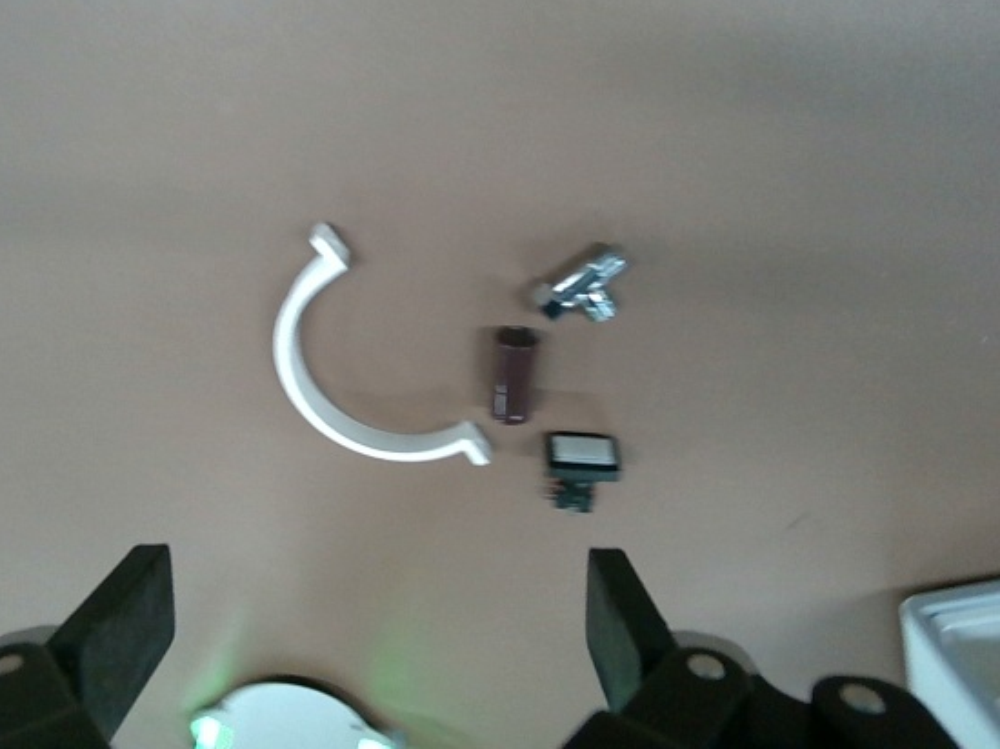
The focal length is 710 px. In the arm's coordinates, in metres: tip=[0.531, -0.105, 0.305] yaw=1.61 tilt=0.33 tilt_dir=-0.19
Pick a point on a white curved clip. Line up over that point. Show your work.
White curved clip: pixel (464, 439)
Going straight down, the gripper lands at: (443, 223)
Gap right in the image ≈ 0.015 m
Gap up in the image ≈ -0.155 m
Image right, in the arm's axes = (cos(yaw), sin(yaw)) = (cos(1.61), sin(1.61)) = (-0.039, 0.999)
Image up, in the arm's axes = (-sin(yaw), cos(yaw)) = (-0.999, -0.039)
Move = gap right · image right + gap up · image up = 0.015 · (-0.039, 0.999) + (-0.155) · (-0.999, -0.039) = (0.154, 0.021) m
Target = tip + move = (0.531, -0.105) + (0.154, 0.021) = (0.685, -0.084) m
Distance to move = √(0.154² + 0.021²) = 0.155 m
Lined up before moving (within 0.02 m)? 0.155 ≥ 0.02, so no
